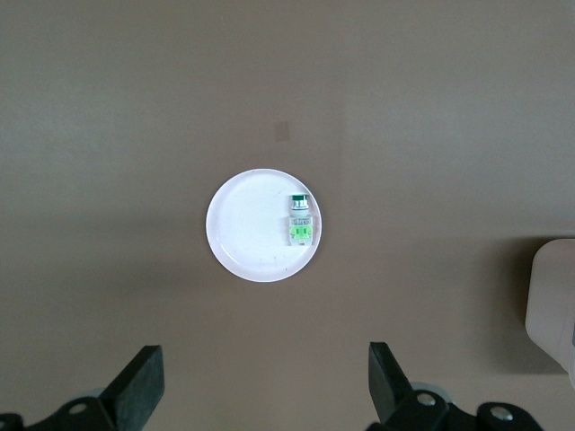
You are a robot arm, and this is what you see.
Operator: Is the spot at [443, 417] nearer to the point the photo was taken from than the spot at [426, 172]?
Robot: Yes
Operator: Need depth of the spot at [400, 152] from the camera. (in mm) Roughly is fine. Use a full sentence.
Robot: In this image, the depth of the spot at [400, 152] is roughly 565 millimeters.
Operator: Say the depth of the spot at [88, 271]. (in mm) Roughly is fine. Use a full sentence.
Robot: The z-distance from the camera to the spot at [88, 271] is 575 millimeters.
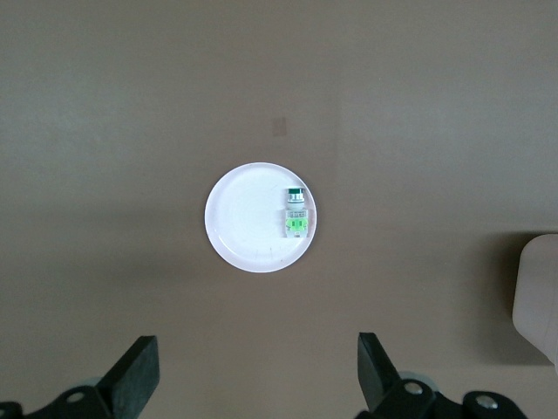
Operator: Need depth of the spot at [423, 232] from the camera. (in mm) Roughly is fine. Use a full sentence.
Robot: In this image, the depth of the spot at [423, 232] is roughly 591 millimeters.
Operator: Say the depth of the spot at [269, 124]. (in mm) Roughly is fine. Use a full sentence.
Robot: The z-distance from the camera to the spot at [269, 124] is 552 millimeters.
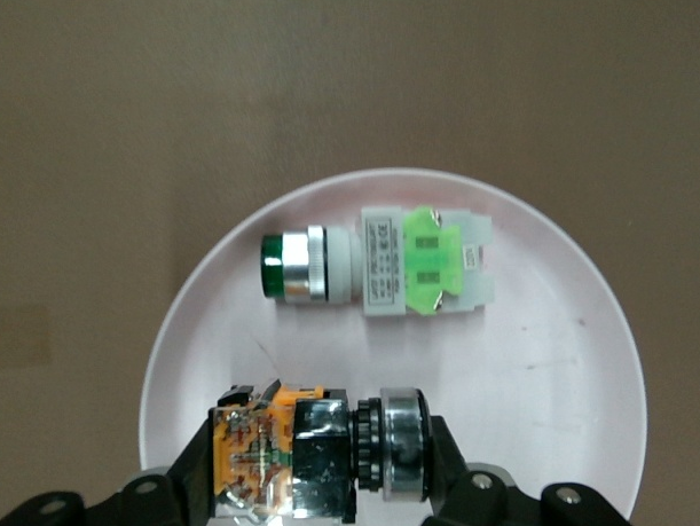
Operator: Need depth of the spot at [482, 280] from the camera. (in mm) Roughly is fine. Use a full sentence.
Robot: In this image, the depth of the spot at [482, 280] is roughly 162 millimeters.
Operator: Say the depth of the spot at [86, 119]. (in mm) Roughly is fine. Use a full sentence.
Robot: The z-distance from the camera to the spot at [86, 119] is 175 millimeters.
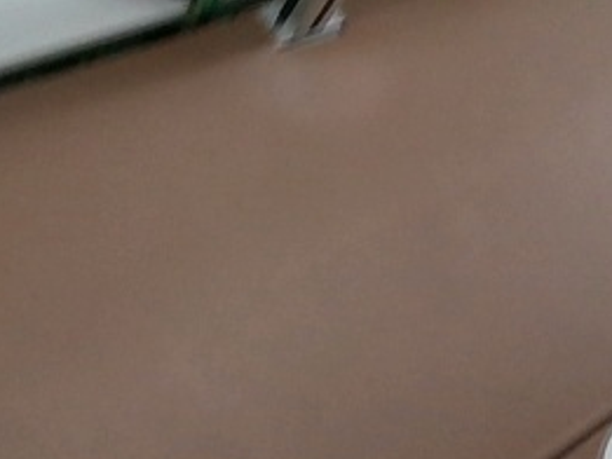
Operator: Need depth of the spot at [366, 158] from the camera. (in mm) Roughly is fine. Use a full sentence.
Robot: In this image, the depth of the spot at [366, 158] is roughly 787 millimeters.
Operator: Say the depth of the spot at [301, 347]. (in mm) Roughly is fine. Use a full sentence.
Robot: The z-distance from the camera to the spot at [301, 347] is 693 millimeters.
